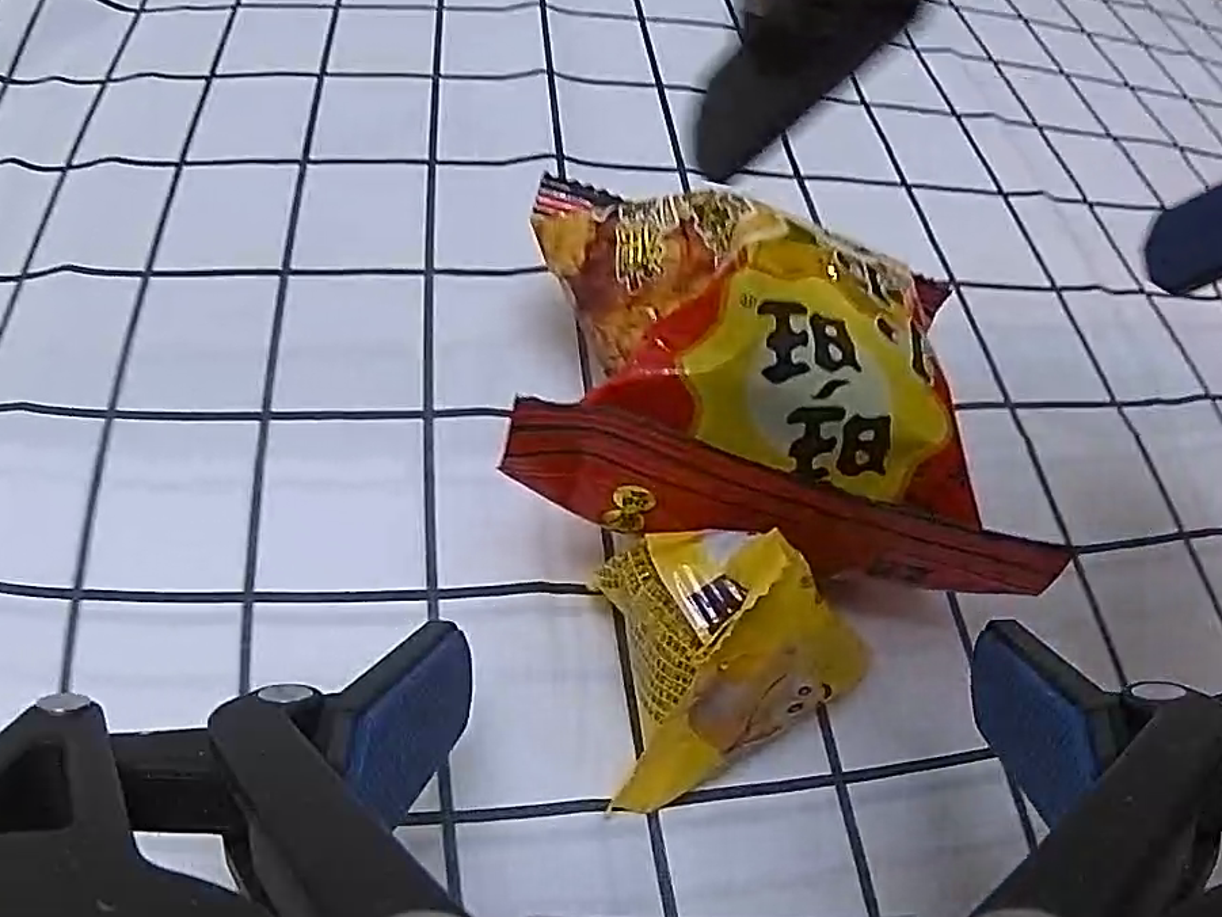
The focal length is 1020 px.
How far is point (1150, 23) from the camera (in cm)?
49.1
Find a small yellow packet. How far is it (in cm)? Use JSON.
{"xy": [719, 657], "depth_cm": 16.0}
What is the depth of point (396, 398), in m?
0.23
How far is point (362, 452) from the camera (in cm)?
21.3
